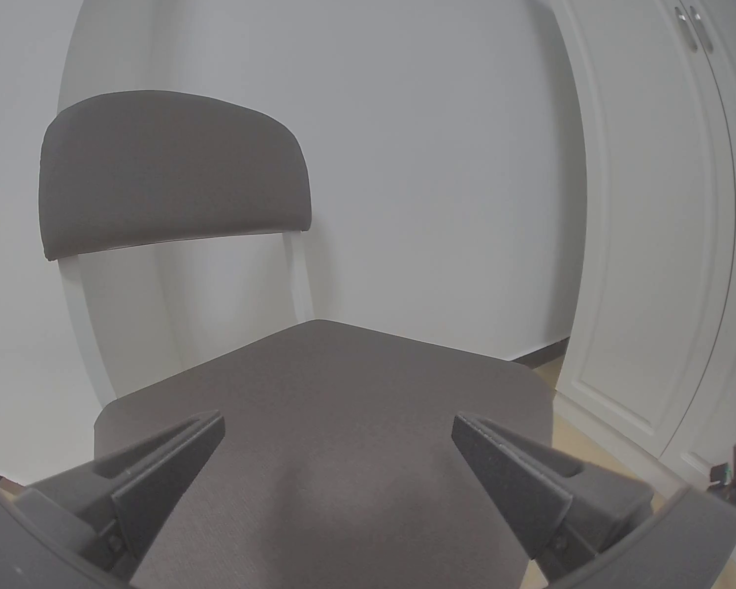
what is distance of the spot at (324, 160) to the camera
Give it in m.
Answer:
Approximately 0.518 m
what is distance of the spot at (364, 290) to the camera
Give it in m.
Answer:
Approximately 0.625 m
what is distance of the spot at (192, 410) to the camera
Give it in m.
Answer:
Approximately 0.195 m
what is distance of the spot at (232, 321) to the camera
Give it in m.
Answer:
Approximately 0.528 m
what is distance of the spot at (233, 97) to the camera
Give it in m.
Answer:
Approximately 0.413 m
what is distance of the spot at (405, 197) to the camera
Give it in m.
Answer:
Approximately 0.601 m
